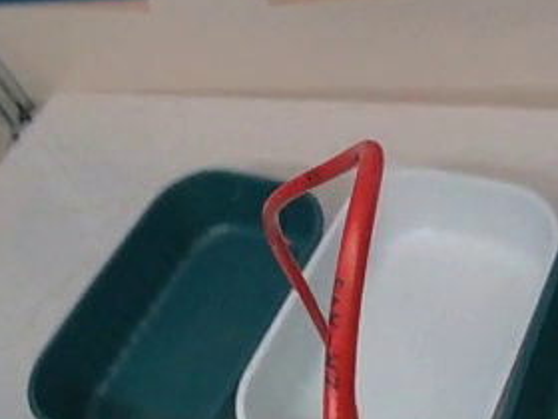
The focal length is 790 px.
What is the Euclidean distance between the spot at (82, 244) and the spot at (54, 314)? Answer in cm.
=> 7.8 cm
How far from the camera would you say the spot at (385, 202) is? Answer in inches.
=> 23.9 in
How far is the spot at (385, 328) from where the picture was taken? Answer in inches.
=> 22.9 in
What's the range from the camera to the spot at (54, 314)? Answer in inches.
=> 28.0 in
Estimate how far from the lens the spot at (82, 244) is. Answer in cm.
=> 75.9 cm
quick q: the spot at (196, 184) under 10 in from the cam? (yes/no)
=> No
